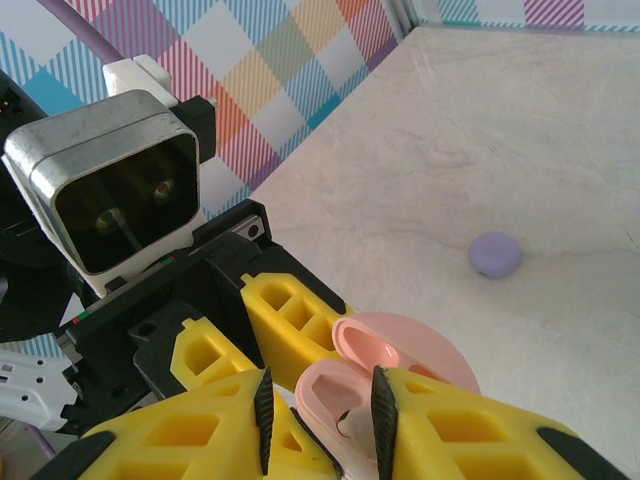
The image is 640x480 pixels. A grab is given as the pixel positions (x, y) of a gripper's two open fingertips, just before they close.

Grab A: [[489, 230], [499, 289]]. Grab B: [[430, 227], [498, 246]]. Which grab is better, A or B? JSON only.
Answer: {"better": "A", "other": "finger_hits_object"}

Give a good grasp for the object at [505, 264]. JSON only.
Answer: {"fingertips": [[461, 267], [530, 248]]}

